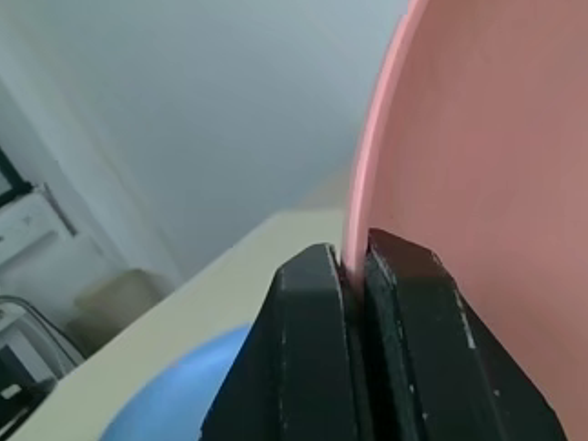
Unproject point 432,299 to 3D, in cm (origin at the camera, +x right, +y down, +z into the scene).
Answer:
(1.4, 0.8, 7.5)

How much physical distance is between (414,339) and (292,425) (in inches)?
0.61

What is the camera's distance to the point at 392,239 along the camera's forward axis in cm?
8.8

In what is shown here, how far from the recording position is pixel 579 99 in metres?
0.130

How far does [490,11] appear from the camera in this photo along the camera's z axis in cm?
11.6

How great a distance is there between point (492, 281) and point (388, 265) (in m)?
0.044

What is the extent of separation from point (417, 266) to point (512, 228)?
48 millimetres

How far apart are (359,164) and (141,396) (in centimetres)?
54.3

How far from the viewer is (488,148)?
0.395ft

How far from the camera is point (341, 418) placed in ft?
0.207

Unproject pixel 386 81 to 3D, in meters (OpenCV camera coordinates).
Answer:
(0.012, -0.018, 0.092)

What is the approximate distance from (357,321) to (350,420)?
2.0 centimetres

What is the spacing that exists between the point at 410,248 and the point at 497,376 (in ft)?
0.069

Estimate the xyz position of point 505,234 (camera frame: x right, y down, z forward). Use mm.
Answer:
(36, 2, 122)

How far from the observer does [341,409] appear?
64 millimetres

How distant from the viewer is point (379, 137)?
0.092 metres

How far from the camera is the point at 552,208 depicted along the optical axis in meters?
0.126

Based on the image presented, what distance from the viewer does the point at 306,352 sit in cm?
6.9

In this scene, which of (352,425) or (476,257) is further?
(476,257)
